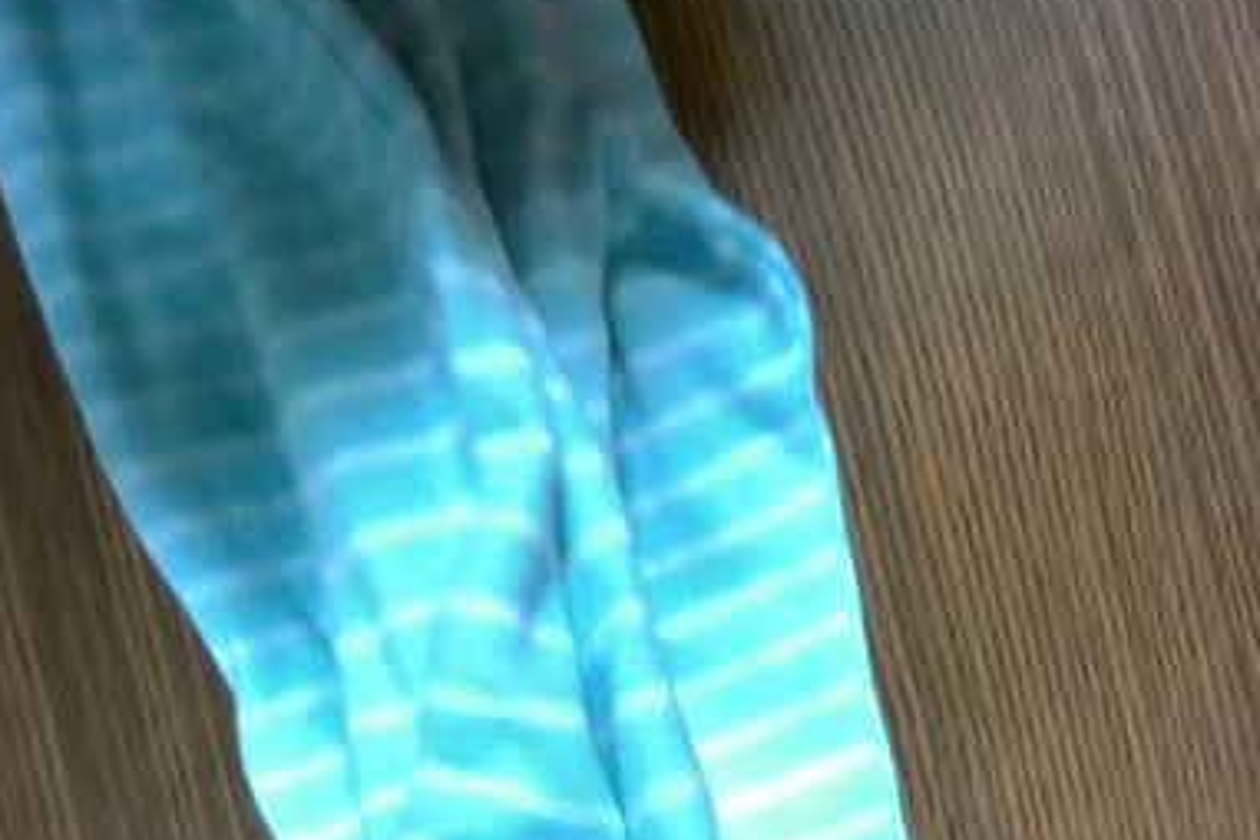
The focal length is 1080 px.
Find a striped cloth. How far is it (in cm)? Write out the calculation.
Location: (431, 322)
Edge pixels: (213, 651), (823, 423)
Span in pixels = √((823 - 213)² + (651 - 423)²) = 651 px
Physical span ≈ 9.6 cm
Distance from the camera = focal length × physical span / span in pixels = 1080 × 9.6 / 651 = 15.9 cm
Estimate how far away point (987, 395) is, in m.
0.166
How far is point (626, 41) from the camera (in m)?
0.162
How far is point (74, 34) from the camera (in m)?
0.158
